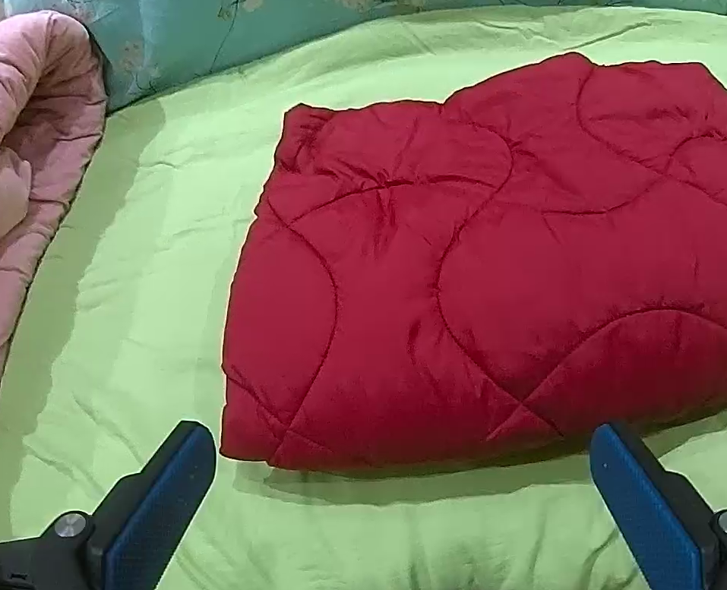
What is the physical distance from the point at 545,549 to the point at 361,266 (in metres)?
0.212

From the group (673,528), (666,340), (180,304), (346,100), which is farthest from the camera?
(346,100)

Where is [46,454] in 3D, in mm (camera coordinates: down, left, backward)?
(150, 303, -351)

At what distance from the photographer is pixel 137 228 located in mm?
508

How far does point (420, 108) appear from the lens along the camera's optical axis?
38.3 centimetres

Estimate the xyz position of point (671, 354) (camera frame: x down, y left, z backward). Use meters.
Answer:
(0.033, -0.165, -0.212)

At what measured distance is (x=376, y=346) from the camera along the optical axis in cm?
25.1

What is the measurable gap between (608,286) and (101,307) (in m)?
0.468

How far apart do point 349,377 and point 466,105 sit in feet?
0.863

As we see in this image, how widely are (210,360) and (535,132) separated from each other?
0.315 metres

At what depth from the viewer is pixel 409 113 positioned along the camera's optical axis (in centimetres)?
38.0

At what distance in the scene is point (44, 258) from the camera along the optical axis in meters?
0.532

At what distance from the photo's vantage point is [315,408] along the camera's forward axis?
0.253 meters

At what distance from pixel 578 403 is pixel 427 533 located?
12.5 cm

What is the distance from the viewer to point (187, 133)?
577 millimetres

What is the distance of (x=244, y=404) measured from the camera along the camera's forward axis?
0.874ft

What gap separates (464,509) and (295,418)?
0.398 feet

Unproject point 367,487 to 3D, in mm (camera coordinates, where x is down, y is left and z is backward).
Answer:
(126, -1, -289)

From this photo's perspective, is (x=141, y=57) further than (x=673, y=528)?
Yes

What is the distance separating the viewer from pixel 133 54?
0.576 meters

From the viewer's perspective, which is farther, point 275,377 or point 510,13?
point 510,13

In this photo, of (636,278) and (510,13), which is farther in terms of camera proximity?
(510,13)

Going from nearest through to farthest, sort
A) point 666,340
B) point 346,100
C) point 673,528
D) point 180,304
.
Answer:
point 673,528 < point 666,340 < point 180,304 < point 346,100
